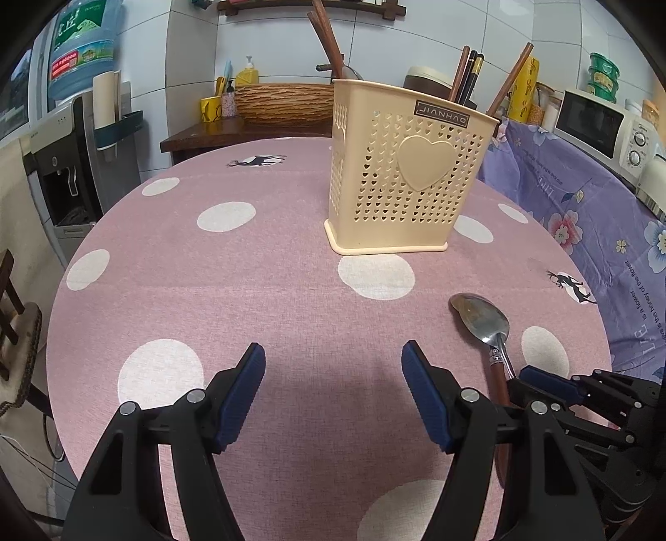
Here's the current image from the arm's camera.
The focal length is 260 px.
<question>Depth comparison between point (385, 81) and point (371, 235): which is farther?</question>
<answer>point (385, 81)</answer>
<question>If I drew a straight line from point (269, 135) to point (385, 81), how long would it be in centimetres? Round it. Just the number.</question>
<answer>64</answer>
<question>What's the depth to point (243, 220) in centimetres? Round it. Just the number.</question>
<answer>26</answer>
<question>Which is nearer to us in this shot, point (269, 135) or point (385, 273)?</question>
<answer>point (385, 273)</answer>
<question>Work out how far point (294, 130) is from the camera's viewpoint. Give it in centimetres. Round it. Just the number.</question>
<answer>63</answer>
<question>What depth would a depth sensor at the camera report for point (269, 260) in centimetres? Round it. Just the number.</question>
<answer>22</answer>
